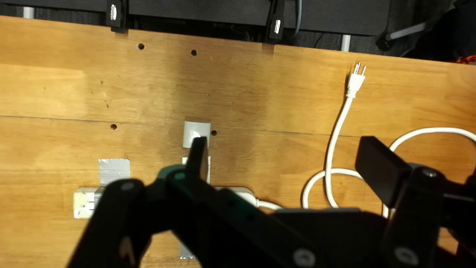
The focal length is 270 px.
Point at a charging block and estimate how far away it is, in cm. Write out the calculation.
Position in the image: (195, 128)
Edge pixels: (183, 134), (209, 136)
Size in pixels = √((209 - 183)² + (136 - 134)²) = 26 px
Actual size ≈ 4.1 cm
Distance = focal length · actual size / size in pixels = 270 · 4.1 / 26 = 42.6 cm
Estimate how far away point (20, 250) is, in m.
0.452
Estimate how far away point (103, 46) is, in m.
0.413
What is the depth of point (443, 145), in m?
0.514
